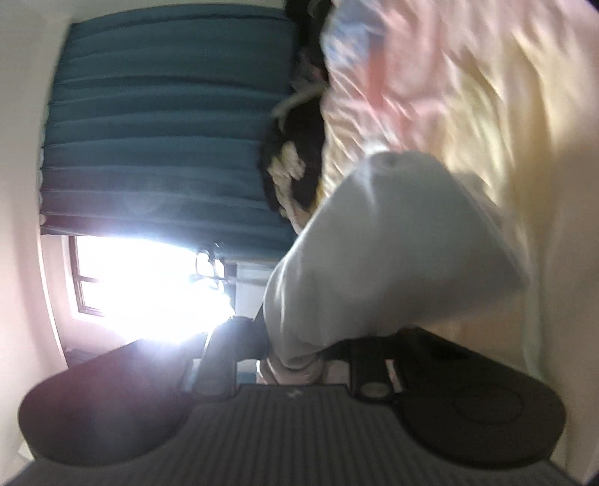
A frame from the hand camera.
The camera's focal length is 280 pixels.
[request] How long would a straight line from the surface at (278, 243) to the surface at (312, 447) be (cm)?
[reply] 166
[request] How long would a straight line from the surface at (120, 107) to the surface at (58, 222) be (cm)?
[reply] 92
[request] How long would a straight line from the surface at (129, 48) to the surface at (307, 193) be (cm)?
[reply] 156
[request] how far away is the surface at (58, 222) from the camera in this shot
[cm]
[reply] 146
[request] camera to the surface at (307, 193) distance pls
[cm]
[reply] 133
